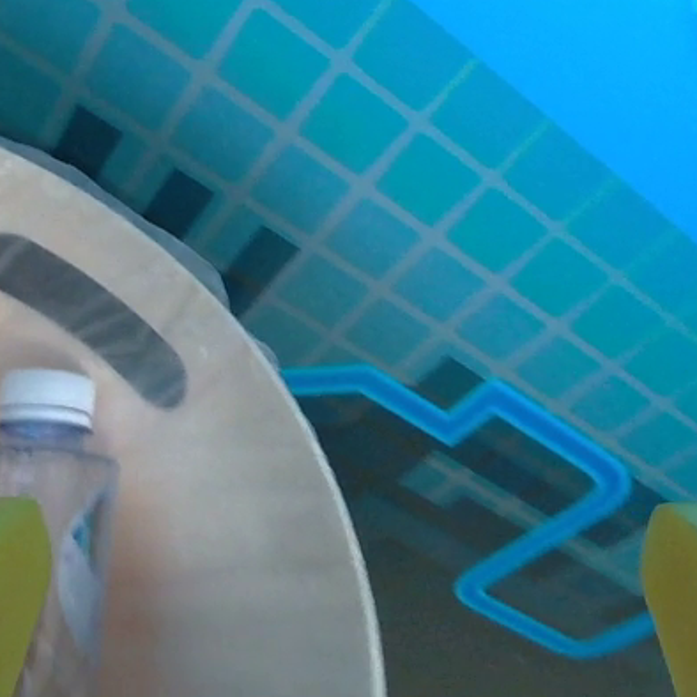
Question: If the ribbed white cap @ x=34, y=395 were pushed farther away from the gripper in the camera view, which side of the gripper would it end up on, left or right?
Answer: Left

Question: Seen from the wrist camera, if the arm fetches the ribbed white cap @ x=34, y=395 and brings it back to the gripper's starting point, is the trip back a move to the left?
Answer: No

